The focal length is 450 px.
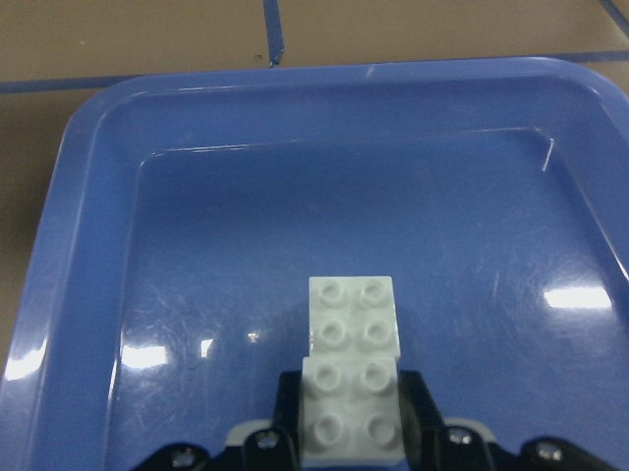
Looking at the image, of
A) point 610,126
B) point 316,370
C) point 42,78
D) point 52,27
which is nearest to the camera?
point 316,370

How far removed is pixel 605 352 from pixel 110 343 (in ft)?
0.64

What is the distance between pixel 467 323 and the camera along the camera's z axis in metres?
0.19

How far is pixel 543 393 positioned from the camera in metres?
0.17

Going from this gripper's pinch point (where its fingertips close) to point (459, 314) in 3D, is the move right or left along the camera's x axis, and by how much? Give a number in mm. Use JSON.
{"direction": "right", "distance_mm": 47}

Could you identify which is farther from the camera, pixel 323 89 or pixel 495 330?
pixel 323 89

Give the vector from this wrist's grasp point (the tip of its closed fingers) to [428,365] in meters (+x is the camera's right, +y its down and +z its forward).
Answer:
(0.031, -0.008, 0.017)

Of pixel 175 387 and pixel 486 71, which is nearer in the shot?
pixel 175 387

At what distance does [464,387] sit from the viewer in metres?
0.17

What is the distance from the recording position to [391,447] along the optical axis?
0.14 m

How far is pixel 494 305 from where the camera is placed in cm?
19.2

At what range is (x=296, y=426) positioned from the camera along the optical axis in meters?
0.12

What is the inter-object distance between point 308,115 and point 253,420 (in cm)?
14.5

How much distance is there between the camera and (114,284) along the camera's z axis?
7.47 inches

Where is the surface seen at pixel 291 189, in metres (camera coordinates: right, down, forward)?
(-0.014, -0.021, 0.223)

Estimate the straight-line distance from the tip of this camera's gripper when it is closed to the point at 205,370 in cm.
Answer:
5.7

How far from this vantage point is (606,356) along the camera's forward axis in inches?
7.09

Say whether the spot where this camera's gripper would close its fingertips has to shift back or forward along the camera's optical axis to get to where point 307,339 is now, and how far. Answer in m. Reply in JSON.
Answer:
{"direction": "forward", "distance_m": 0.022}

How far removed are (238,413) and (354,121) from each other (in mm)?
150

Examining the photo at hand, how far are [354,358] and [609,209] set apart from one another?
0.481 ft

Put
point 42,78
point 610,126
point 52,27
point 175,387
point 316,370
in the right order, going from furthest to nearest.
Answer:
point 52,27
point 42,78
point 610,126
point 175,387
point 316,370

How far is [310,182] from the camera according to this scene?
22.6 cm

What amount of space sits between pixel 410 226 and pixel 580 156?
0.319 feet

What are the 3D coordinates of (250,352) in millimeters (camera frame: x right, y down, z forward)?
(-28, 47, 178)

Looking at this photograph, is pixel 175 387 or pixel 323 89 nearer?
pixel 175 387

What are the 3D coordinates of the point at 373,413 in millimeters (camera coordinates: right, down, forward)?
(17, 56, 140)

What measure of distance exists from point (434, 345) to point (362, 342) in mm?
39
